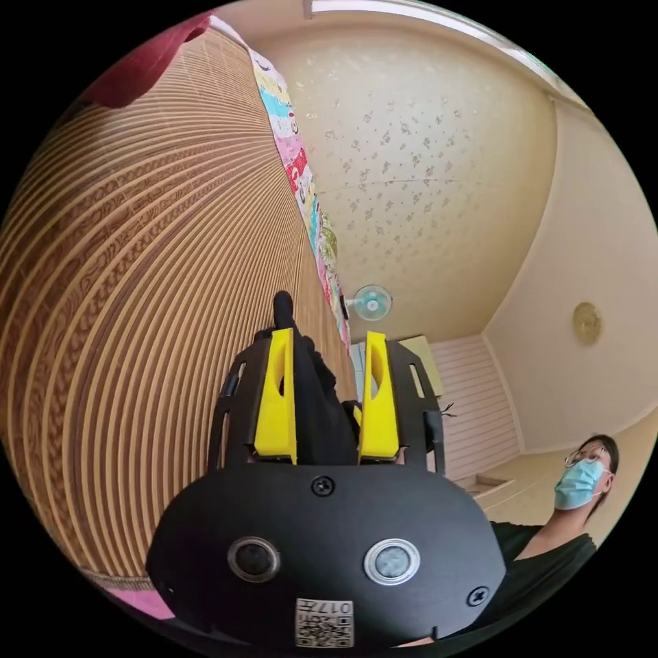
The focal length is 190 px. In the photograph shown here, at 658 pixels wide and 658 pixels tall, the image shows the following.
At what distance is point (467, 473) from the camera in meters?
2.106

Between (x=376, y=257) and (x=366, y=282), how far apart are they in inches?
12.91

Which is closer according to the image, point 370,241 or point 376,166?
point 376,166

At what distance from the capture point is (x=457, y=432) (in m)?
2.461

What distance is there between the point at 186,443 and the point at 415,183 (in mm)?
1937

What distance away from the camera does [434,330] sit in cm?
296.1

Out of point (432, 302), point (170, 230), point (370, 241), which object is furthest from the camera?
point (432, 302)

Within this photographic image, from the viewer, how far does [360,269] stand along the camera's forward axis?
1.955 meters

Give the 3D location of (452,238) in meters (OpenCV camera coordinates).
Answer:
(1.248, -1.009, 1.626)

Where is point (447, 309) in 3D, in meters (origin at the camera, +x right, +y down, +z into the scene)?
(1.698, -0.398, 2.531)

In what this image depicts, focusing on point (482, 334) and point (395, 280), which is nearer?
point (395, 280)

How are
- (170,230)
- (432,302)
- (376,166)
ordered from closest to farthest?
(170,230)
(376,166)
(432,302)

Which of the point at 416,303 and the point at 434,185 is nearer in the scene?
the point at 434,185

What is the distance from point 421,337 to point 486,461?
2.371 meters

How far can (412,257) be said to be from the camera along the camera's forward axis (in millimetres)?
1834

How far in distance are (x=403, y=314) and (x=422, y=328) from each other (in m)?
0.575

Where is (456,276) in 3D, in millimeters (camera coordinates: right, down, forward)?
(1544, -738, 2027)

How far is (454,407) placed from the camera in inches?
104.87

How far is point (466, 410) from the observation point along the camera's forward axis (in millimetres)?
2596

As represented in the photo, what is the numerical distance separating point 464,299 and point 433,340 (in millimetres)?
1032

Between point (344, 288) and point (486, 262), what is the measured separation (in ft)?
5.965

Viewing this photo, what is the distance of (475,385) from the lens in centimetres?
275.0

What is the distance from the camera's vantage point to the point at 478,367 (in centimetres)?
288.0
